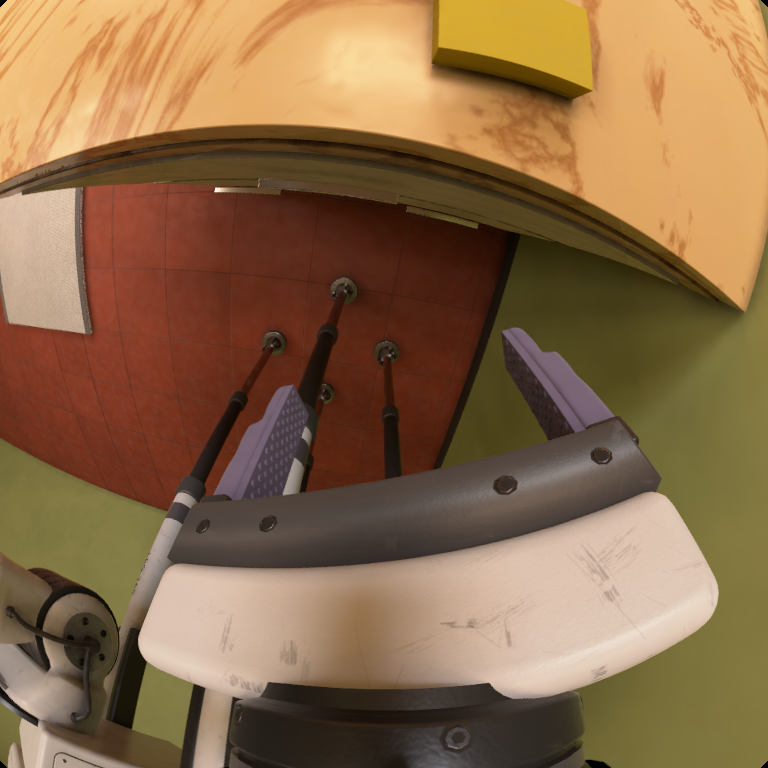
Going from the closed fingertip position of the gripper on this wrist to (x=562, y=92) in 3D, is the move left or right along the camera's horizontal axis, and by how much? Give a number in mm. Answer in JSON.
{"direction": "right", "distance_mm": 120}

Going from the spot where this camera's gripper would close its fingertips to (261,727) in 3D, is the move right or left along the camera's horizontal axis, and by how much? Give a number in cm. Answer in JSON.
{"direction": "left", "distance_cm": 2.3}

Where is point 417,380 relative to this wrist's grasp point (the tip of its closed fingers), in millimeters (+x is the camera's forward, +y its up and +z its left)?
(1137, 10, -127)

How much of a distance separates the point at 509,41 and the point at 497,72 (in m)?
0.028

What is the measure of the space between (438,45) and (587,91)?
0.346ft

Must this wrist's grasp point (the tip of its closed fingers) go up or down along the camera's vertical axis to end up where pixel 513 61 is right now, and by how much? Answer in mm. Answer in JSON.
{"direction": "up", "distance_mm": 194}

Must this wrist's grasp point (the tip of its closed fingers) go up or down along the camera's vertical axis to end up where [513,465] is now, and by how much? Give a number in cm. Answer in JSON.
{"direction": "down", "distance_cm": 2.0}

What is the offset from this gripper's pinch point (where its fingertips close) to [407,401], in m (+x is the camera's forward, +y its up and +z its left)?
(1.187, -0.076, -0.090)

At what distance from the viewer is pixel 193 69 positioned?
12.5 cm

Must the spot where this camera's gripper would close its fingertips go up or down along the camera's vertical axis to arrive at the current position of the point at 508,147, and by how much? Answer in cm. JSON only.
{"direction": "up", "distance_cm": 15.8}

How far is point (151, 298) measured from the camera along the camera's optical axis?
3.492ft

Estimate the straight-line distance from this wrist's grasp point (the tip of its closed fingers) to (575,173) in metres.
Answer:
0.204

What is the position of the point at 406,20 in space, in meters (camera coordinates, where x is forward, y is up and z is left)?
(0.119, 0.247, -0.015)

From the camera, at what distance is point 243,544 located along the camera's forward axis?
0.060 meters

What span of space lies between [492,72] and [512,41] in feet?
0.099

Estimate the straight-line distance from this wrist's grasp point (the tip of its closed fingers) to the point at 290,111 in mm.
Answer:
190

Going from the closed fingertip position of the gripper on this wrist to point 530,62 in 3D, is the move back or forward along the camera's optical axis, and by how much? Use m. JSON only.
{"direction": "back", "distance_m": 0.037}

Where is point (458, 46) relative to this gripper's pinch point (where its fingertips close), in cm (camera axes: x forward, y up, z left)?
(-3.9, 19.7, -3.7)

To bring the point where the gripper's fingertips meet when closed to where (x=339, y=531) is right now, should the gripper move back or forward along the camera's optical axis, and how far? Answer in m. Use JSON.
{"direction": "back", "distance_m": 0.094}

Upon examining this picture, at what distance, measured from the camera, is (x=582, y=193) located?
18.3cm
